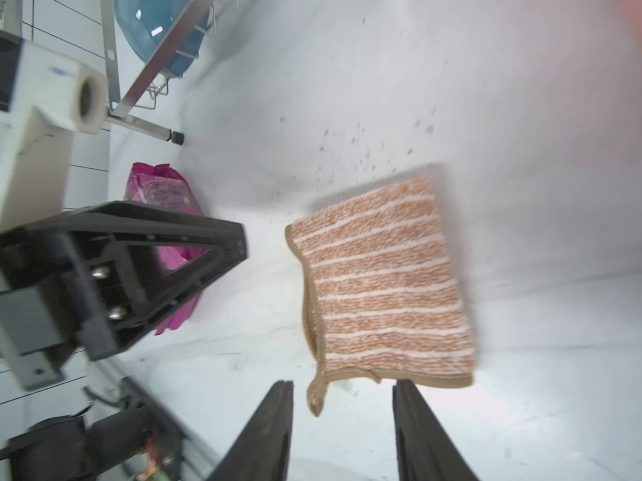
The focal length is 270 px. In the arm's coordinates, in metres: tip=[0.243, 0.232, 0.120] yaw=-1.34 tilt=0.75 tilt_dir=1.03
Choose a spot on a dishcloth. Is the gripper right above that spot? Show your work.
Dishcloth: pixel (382, 282)
Going straight down, the gripper lands at: (432, 327)
Error right in the image ≈ -0.036 m
Error up in the image ≈ 0.026 m
Image right, in the arm's axes = (cos(yaw), sin(yaw)) = (cos(-1.34), sin(-1.34)) = (0.229, -0.973)
Image up, in the arm's axes = (-sin(yaw), cos(yaw)) = (0.973, 0.229)
Move = error right × image right + error up × image up = -0.036 × (0.229, -0.973) + 0.026 × (0.973, 0.229) = (0.017, 0.041) m
New position = tip + move = (0.243, 0.232) + (0.017, 0.041) = (0.260, 0.273) m
Distance to move = √(0.017² + 0.041²) = 0.044 m
Lined up (within 0.02 m)? 0.044 ≥ 0.02, so no
